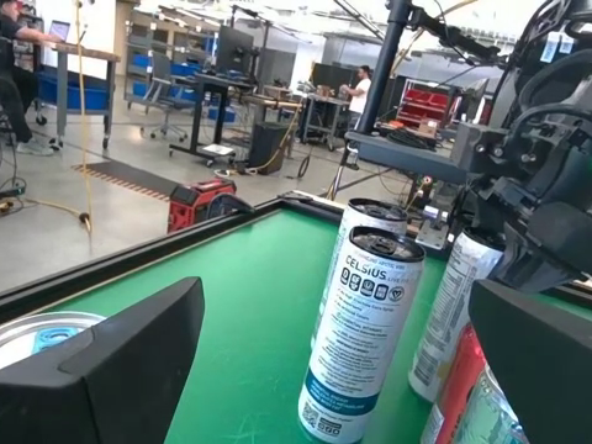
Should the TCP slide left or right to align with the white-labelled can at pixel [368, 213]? Right
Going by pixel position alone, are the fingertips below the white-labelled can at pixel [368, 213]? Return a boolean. True
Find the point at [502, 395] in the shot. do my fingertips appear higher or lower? Higher
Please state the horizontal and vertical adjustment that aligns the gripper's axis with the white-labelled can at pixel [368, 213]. 3.8 cm to the right and 3.7 cm down
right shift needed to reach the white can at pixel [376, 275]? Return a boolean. True
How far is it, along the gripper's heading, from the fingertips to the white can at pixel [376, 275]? About 12.2 cm
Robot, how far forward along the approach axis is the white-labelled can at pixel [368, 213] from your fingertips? About 18.5 cm
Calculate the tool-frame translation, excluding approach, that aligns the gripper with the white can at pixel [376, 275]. 3.5 cm to the right and 5.6 cm down
